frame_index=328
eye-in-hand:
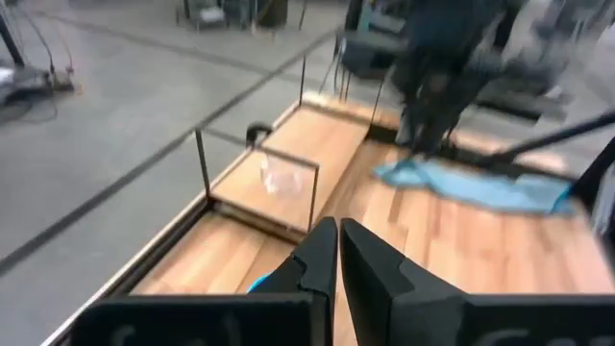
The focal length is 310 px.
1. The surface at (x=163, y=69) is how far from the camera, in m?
2.87 metres
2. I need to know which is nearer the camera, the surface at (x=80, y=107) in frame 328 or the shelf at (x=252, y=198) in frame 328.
The shelf at (x=252, y=198) in frame 328
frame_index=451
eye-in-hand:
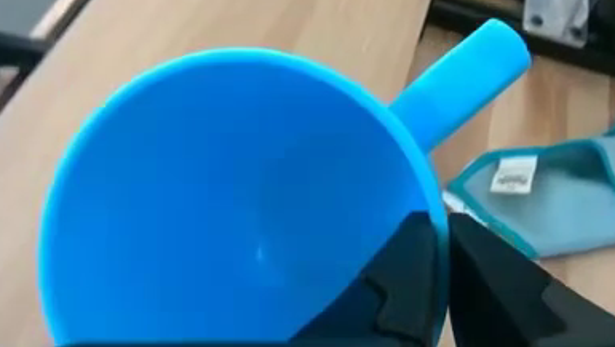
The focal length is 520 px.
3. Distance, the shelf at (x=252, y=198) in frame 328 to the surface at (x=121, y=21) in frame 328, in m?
4.33 metres
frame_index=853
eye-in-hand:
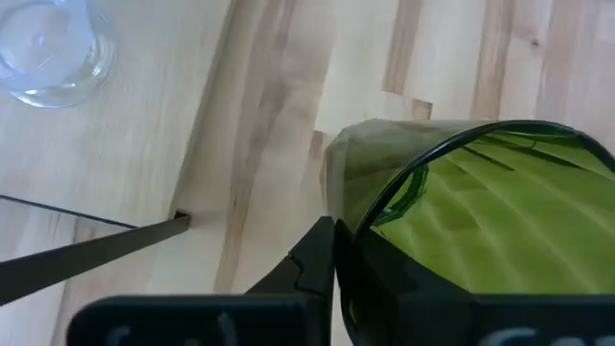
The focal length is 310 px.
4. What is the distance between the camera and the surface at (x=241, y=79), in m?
0.26 metres
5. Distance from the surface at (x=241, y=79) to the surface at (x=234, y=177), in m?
0.08 metres
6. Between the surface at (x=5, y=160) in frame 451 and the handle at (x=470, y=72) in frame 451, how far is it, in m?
0.28 metres
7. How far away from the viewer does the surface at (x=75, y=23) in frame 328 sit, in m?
3.59 metres
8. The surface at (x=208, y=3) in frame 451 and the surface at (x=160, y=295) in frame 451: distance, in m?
0.28 metres
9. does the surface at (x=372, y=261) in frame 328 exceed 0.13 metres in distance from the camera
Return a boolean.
False
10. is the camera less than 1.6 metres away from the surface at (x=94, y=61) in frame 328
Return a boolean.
False
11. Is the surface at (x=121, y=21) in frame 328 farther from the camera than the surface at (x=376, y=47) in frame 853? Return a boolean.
True
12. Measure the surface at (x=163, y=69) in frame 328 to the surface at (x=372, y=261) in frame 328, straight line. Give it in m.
3.28 metres
